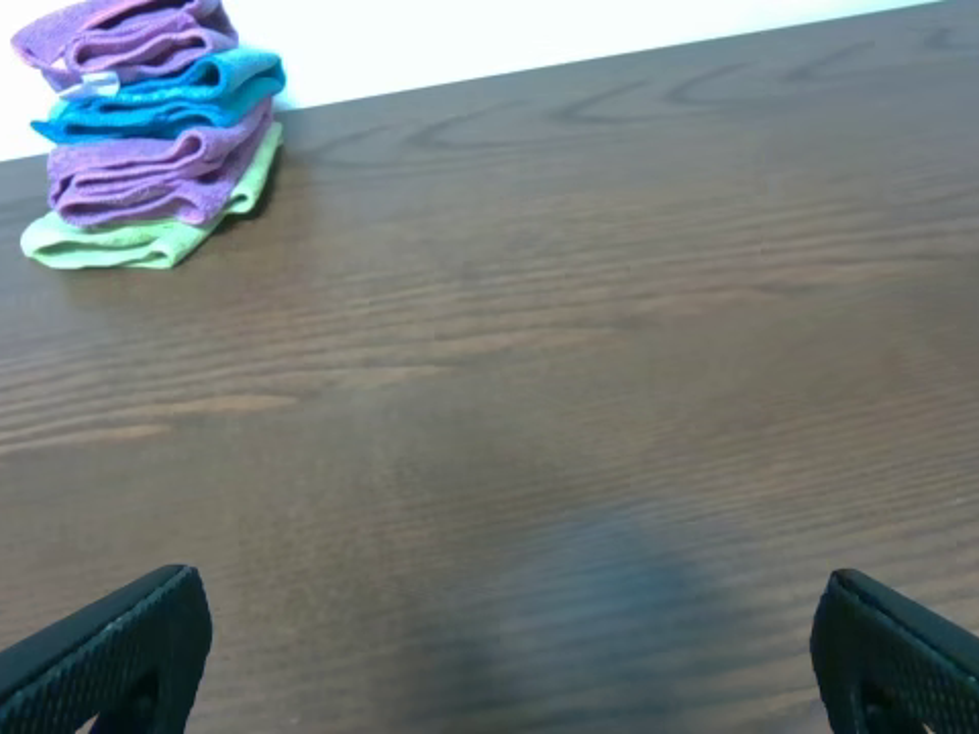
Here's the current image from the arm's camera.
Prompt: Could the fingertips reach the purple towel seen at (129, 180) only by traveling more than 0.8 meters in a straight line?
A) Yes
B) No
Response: B

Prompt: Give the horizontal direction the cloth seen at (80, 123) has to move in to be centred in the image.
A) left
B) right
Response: B

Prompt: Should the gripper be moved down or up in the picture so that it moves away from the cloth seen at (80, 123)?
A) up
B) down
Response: B

